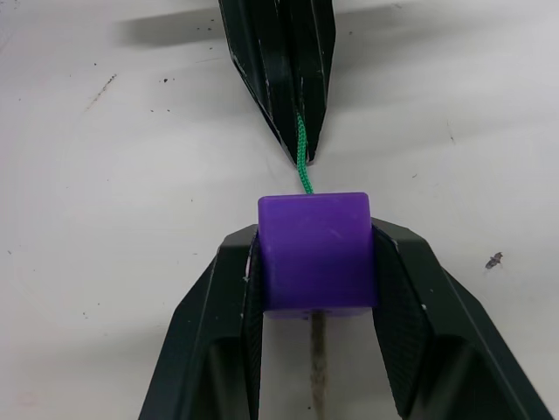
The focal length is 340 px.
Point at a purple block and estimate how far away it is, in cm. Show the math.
Position in the image: (316, 254)
Endpoints: (313, 194), (319, 309)
Size in the image = sqrt((319 - 313)**2 + (309 - 194)**2) = 115 px
Actual size ~ 2.7 cm
Depth = focal length * actual size / size in the image = 340 * 2.7 / 115 = 8.0 cm
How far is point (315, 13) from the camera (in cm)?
10.5
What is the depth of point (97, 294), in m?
0.10
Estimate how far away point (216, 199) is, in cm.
11.3
